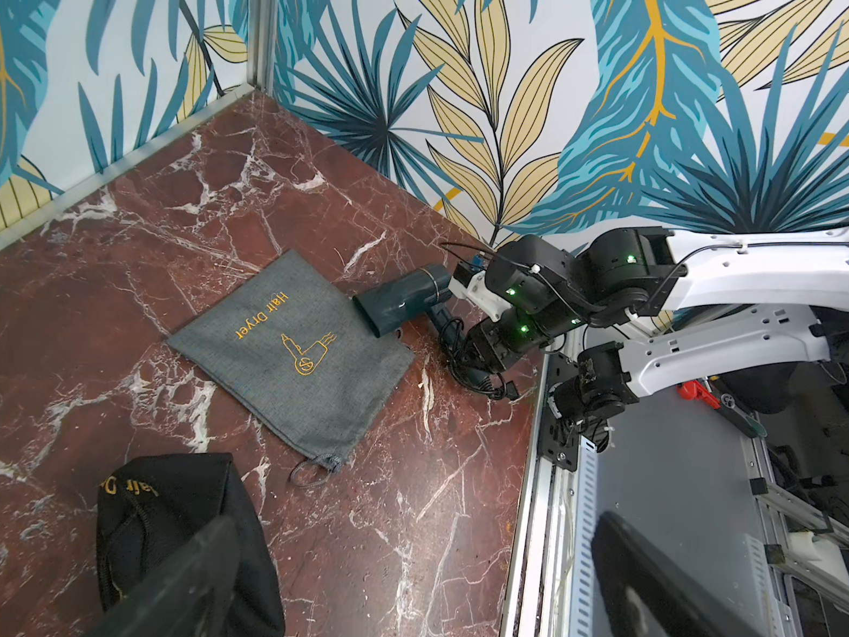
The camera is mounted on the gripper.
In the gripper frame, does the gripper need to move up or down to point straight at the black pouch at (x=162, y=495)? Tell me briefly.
The gripper should go down.
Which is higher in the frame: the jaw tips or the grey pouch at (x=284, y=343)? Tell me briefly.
The grey pouch at (x=284, y=343) is higher in the frame.
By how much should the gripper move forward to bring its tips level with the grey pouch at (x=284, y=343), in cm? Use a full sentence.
The axial distance from the jaws to the grey pouch at (x=284, y=343) is 36.4 cm.
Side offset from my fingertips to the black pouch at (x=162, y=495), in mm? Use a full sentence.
Compared with the fingertips, the black pouch at (x=162, y=495) sits off to the side by 205 mm to the left.
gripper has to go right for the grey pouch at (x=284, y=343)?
No.
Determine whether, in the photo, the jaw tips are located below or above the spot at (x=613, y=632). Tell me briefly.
In the photo, the jaw tips are above the spot at (x=613, y=632).
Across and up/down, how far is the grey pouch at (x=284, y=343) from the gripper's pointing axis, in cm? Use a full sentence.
It's 17.6 cm to the left and 15.7 cm down in the gripper's frame.
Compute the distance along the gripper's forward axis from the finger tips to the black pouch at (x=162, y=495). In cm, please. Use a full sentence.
To be level with the black pouch at (x=162, y=495), the gripper must still advance 14.1 cm.
